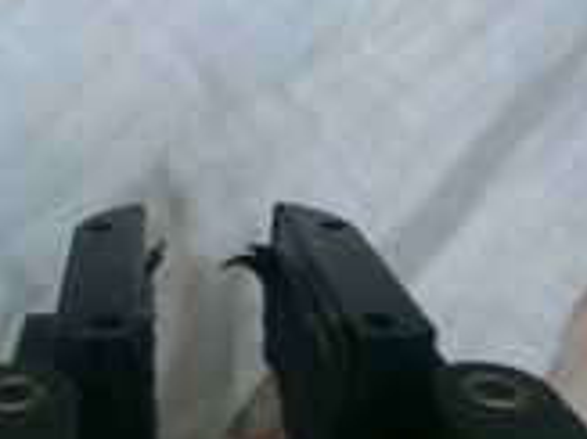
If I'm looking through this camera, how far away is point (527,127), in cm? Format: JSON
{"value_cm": 18.1}
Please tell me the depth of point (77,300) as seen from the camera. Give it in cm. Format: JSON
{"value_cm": 8.2}
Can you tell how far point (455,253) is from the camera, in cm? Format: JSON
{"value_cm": 16.3}
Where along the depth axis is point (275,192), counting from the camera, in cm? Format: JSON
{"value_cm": 15.9}
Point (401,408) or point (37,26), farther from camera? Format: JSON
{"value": "point (37,26)"}
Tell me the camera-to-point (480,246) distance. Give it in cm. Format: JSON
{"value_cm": 16.5}
